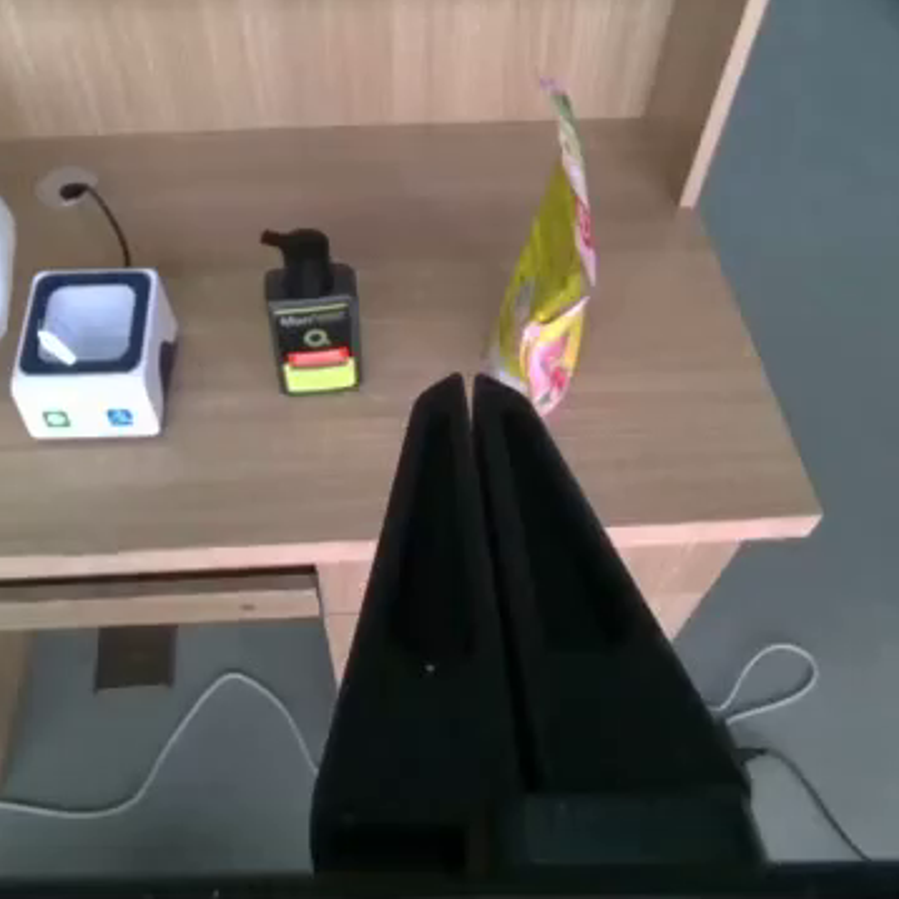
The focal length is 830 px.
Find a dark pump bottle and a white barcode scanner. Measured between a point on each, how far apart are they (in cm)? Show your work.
Dark pump bottle: at (310, 327), depth: about 57.0 cm
White barcode scanner: at (91, 355), depth: about 58.2 cm
Gap across the image: about 15.7 cm
Depth gap = 58.2 - 57.0 = 1.2 cm
Straight-line distance = sqrt(gap across the image^2 + depth gap^2) = sqrt(15.7^2 + 1.2^2) = 15.7 cm
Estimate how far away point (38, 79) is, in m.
0.729
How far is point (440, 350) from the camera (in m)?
0.663
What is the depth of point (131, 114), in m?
0.765
